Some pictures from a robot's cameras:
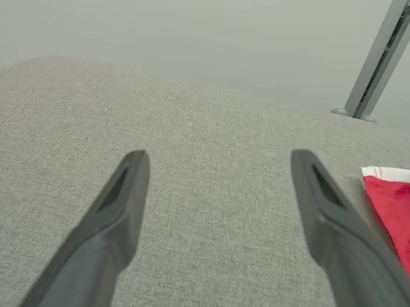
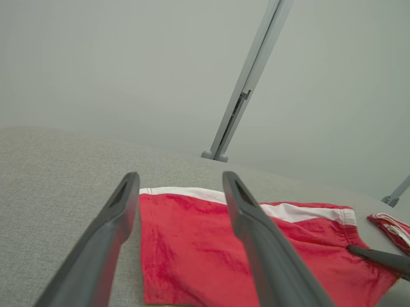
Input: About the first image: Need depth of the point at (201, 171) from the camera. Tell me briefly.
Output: 0.306 metres.
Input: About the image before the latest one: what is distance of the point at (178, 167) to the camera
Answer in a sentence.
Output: The point at (178, 167) sits about 0.305 metres away.
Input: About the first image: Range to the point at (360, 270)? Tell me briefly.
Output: Depth: 0.069 metres.
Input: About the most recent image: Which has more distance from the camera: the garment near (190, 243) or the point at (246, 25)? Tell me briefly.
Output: Probably the point at (246, 25).
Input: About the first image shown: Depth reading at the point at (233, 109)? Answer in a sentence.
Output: The point at (233, 109) sits about 0.417 metres away.
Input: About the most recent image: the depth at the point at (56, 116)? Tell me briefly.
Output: About 0.678 metres.
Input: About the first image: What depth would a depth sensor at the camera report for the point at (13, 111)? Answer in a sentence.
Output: It's roughly 0.344 metres from the lens.
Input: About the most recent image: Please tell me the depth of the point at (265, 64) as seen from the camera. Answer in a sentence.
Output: I'd say 0.713 metres.
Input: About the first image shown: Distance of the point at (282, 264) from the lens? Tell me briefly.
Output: Roughly 0.243 metres from the viewpoint.
